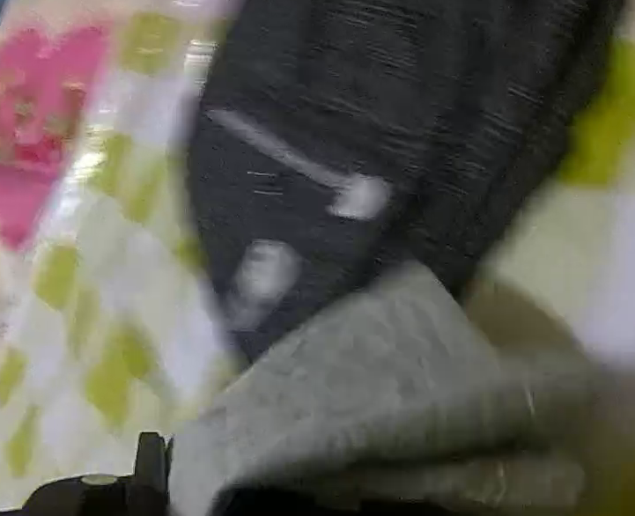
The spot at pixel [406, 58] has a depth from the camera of 258 mm.
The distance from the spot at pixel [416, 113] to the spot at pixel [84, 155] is 411 mm.
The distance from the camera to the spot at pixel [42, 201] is 680 mm.
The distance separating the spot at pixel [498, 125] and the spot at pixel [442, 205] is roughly 35 mm.
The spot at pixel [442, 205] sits 228 mm from the camera.
